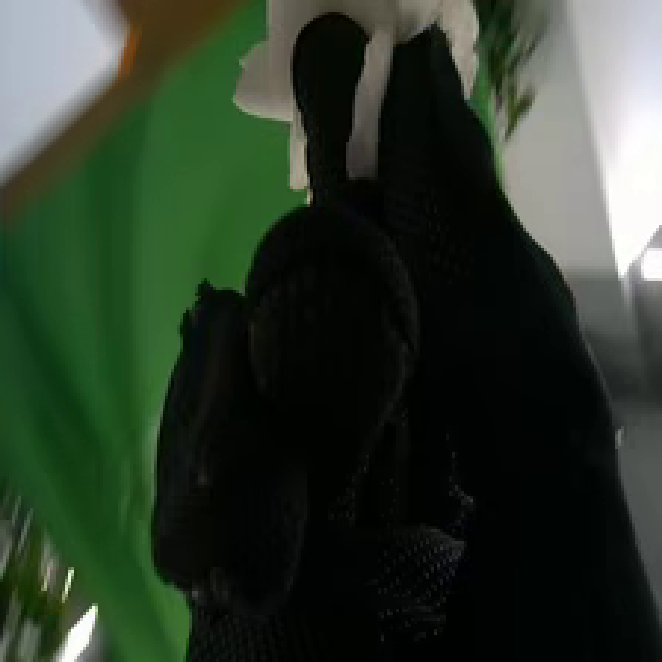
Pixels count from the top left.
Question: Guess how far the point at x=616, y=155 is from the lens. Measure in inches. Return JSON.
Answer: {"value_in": 90.9}

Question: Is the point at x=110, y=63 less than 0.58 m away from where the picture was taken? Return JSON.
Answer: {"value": true}

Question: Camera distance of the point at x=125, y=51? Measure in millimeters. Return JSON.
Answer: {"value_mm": 264}

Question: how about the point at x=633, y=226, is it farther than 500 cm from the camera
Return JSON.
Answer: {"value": false}

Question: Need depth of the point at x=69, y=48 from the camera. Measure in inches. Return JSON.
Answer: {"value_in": 8.8}

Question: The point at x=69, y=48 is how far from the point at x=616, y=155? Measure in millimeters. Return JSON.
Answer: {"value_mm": 3048}

